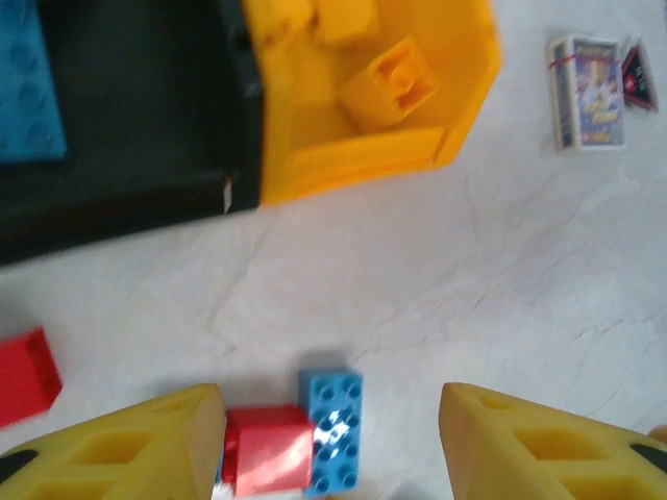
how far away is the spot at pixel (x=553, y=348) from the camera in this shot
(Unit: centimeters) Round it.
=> That's 32 cm.
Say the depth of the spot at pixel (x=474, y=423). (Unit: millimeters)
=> The depth is 72 mm.
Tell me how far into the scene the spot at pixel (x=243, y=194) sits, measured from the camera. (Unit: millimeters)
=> Around 185 mm.
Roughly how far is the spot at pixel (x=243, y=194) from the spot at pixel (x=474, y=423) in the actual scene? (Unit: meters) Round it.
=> Close to 0.14 m.
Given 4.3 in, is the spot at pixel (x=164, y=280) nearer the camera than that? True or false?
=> False.
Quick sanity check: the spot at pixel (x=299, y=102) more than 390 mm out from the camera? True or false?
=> False.
